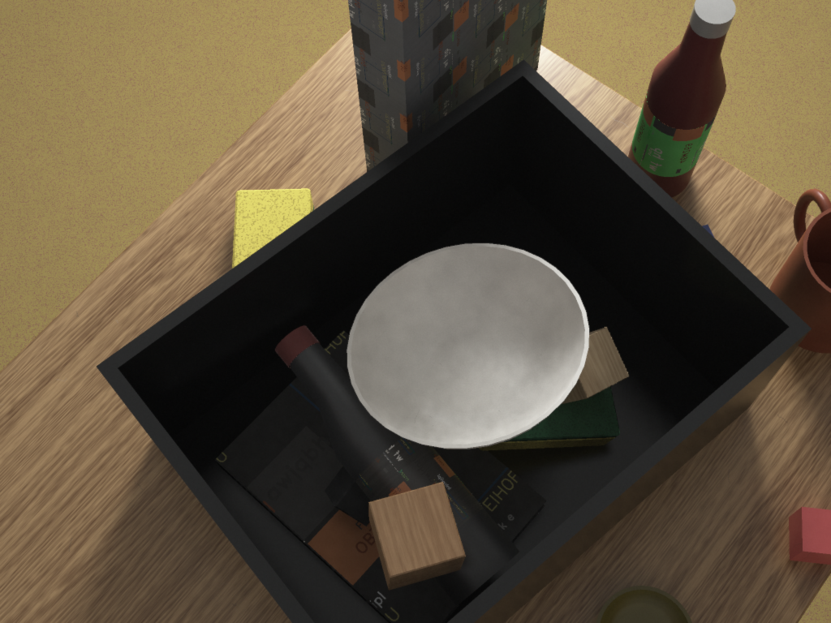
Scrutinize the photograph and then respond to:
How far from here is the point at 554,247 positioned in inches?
39.11

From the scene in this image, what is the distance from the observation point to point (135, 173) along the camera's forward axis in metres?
1.992

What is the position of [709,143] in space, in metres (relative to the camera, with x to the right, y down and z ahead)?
(0.528, -0.301, 1.996)

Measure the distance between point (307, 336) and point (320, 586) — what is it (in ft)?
0.662

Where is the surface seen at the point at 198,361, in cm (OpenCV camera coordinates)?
(-16.6, 3.8, 85.3)

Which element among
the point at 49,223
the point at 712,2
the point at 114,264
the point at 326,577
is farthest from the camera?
the point at 49,223

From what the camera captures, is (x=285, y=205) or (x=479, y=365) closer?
(x=479, y=365)

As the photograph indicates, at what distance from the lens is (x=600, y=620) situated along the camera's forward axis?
33.46 inches

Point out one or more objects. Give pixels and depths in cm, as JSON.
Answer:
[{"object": "block", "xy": [416, 535], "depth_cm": 72.6}, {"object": "bottle", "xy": [683, 99], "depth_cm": 88.0}]

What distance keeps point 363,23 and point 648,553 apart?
0.467m

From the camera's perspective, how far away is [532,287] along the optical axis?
0.844 metres

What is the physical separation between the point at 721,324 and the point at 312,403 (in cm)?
33.4

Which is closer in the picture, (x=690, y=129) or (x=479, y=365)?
(x=479, y=365)

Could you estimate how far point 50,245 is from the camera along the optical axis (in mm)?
1936

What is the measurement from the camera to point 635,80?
205.3 centimetres

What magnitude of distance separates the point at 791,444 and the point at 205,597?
0.492 meters

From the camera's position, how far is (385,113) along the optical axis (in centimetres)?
90.8

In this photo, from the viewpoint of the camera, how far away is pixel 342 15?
212.6cm
